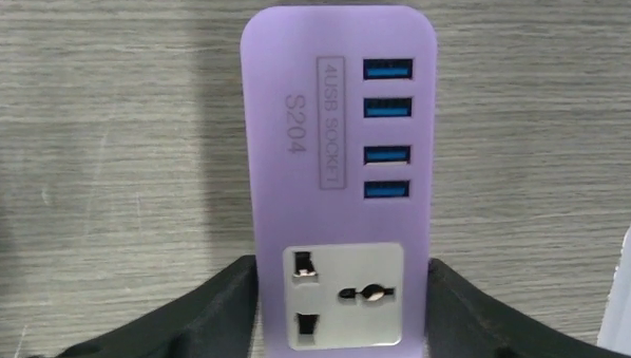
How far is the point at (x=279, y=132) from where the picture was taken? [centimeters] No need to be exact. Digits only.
12
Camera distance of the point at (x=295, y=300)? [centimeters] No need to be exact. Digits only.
13
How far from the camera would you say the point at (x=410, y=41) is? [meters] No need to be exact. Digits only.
0.11
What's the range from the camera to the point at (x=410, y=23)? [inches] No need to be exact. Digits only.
4
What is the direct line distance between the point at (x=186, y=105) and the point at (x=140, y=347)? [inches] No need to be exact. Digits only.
4
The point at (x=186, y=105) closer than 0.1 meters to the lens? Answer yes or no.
No.
